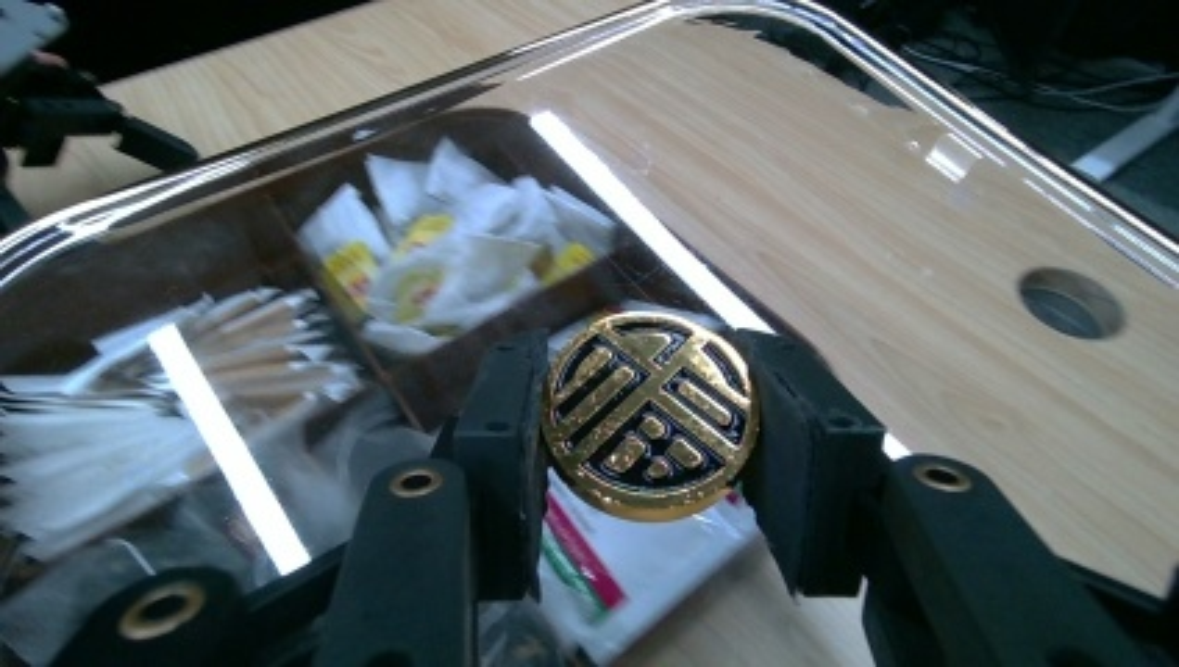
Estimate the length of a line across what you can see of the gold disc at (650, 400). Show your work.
True size ~ 3.2 cm
Endpoints: (650, 315), (650, 518)
Apparent size = 518 - 315 = 203 px
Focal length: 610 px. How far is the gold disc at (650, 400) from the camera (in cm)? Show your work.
Distance from the camera = focal length * true size / apparent size = 610 * 3.2 / 203 = 9.6 cm
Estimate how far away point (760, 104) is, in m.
0.424
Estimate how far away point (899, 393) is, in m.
0.277
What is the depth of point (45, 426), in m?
0.210
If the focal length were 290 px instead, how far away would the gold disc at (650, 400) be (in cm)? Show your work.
Distance from the camera = focal length * true size / apparent size = 290 * 3.2 / 203 = 4.6 cm
